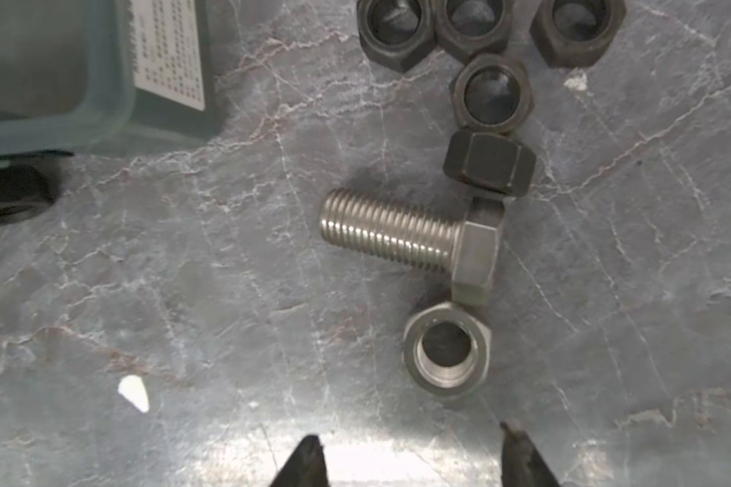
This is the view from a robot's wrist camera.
Q: Moving the silver nut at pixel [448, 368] toward the silver screw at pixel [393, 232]: up or down, as seen in the picture?
A: up
Q: Is a gripper opening of 5 cm too small to fit around the silver nut? Yes or no?
A: no
